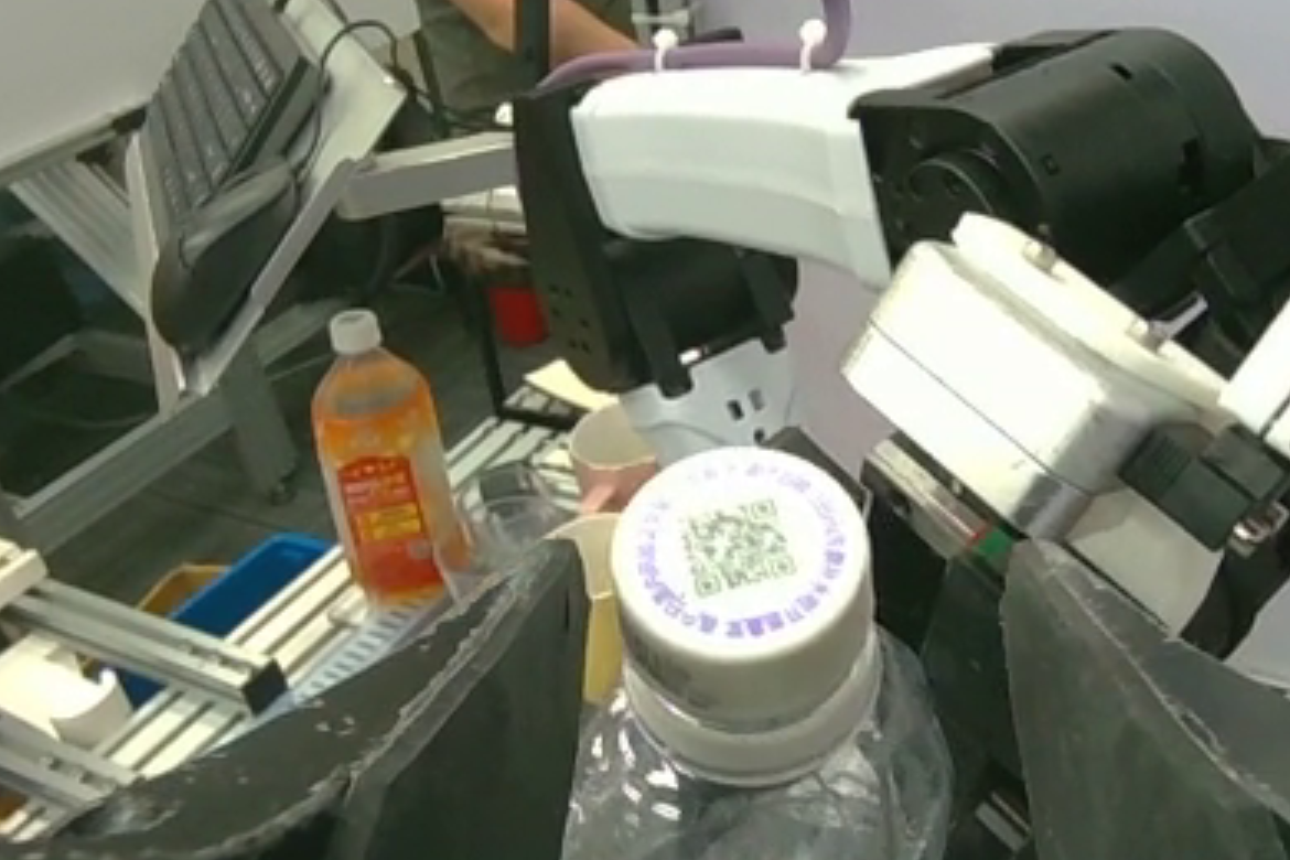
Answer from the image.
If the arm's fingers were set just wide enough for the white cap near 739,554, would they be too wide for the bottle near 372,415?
no

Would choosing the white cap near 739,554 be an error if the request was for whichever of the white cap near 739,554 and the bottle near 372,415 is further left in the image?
yes

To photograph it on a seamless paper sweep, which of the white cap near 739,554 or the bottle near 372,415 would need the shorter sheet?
the white cap

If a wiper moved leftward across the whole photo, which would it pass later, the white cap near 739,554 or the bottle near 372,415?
the bottle

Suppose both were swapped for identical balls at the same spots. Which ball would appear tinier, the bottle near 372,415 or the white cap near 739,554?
the bottle

